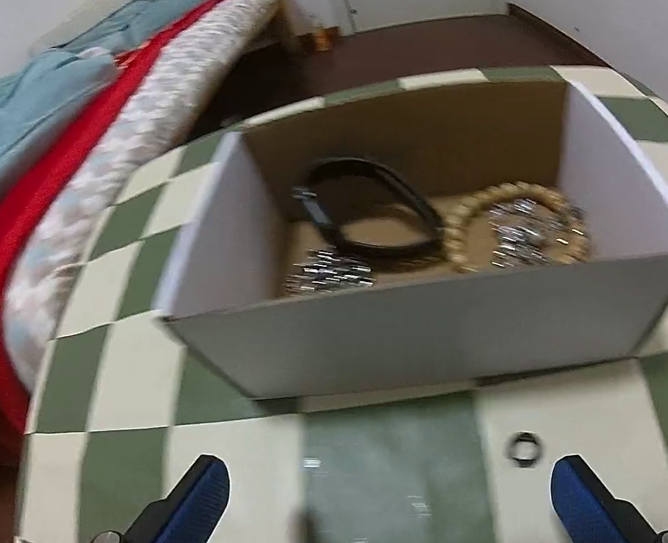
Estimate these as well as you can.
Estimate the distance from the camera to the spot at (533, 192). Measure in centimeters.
19.5cm
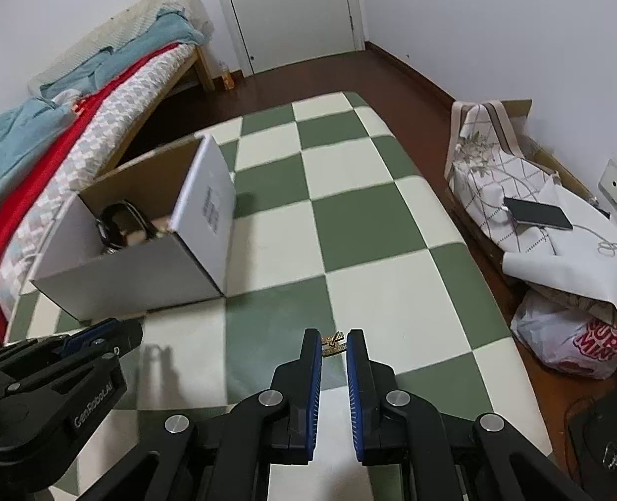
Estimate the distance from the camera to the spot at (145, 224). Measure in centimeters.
25.8cm
